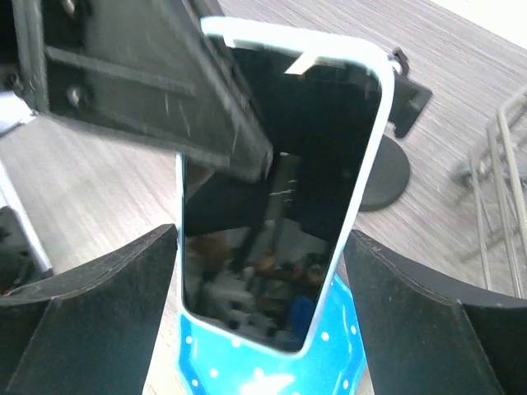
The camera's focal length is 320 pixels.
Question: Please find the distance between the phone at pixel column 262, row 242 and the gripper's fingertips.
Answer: Around 10 mm

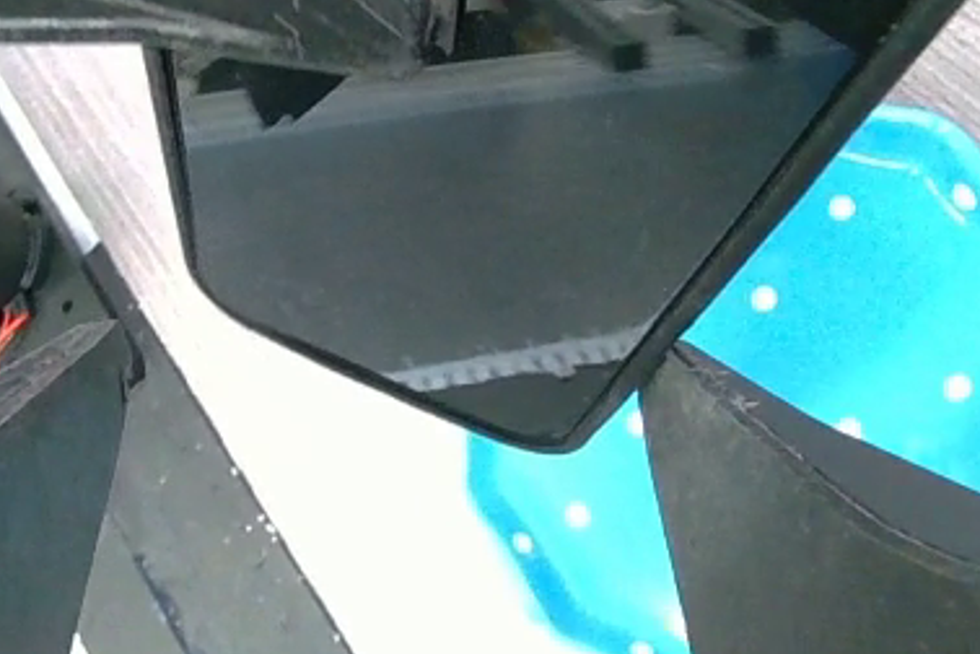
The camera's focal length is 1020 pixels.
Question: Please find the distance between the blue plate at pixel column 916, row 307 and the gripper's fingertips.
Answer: Around 220 mm

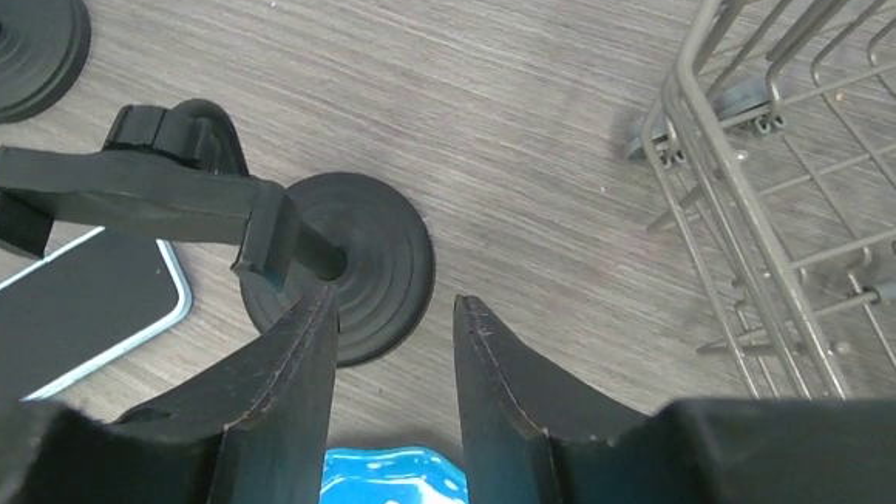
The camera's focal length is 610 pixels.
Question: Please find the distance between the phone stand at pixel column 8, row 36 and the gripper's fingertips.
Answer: Around 384 mm

